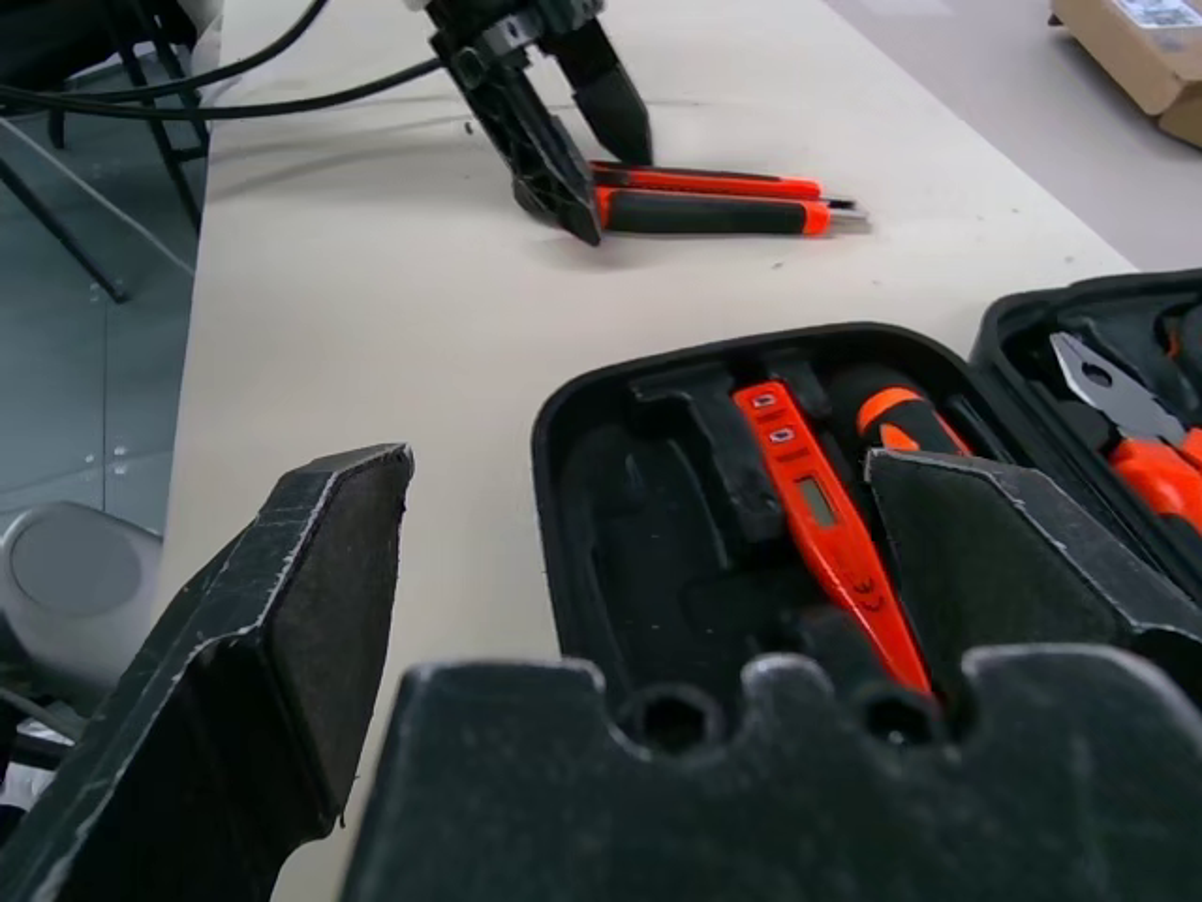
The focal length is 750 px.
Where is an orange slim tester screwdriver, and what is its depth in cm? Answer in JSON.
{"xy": [816, 534], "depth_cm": 19.9}
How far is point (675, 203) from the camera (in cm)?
31.1
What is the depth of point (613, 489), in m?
0.220
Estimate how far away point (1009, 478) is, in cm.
7.5
